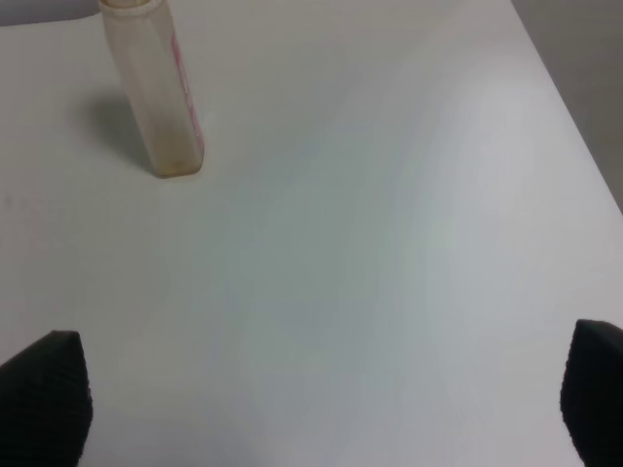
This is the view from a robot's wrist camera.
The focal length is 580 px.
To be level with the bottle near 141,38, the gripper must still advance 28 centimeters.
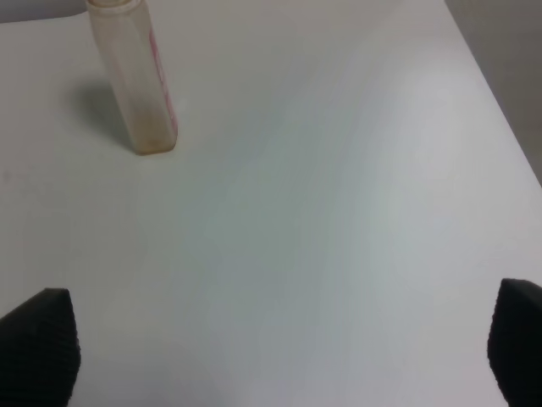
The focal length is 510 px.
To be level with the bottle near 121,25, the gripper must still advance 28 centimeters.
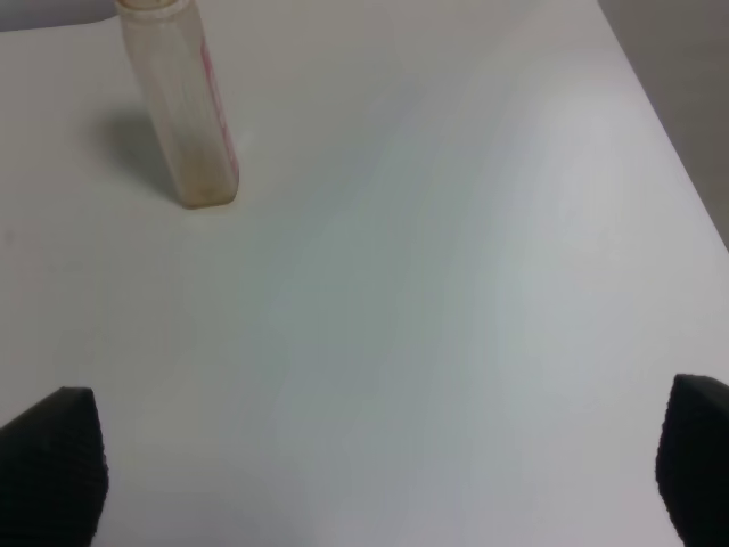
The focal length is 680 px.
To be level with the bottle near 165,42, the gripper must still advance 28 centimeters.
